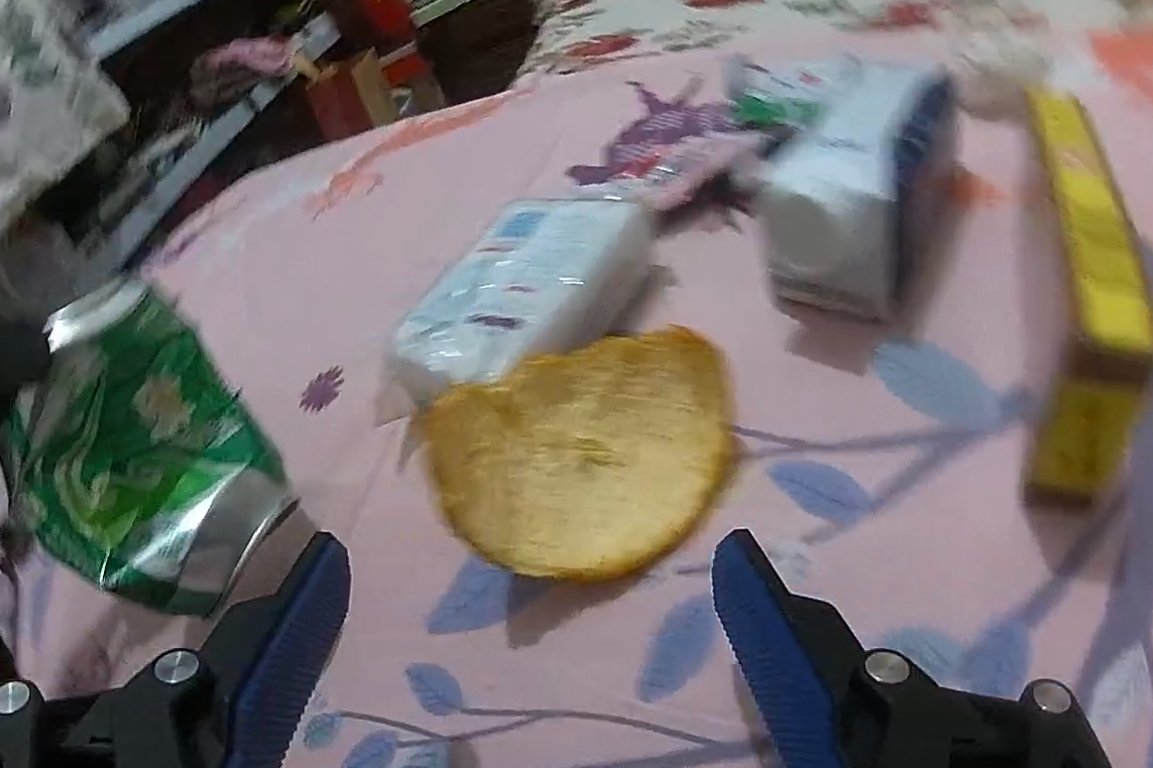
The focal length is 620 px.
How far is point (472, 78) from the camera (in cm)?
183.5
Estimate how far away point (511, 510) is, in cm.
15.5
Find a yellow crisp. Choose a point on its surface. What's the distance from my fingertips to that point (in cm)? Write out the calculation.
Where the fingertips would meet: at (536, 562), depth ≈ 12.9 cm
Yellow crisp: at (583, 466), depth ≈ 15.9 cm
Forward = object depth - fingertip depth = 15.9 - 12.9 = 3.0 cm
Right of the fingertips ≈ 1.2 cm
Down from the fingertips ≈ -1.7 cm
Straight-line distance = √(forward² + right² + down²) = √(3.0² + 1.2² + (-1.7)²) = 3.7 cm
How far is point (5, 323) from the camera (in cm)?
12.4
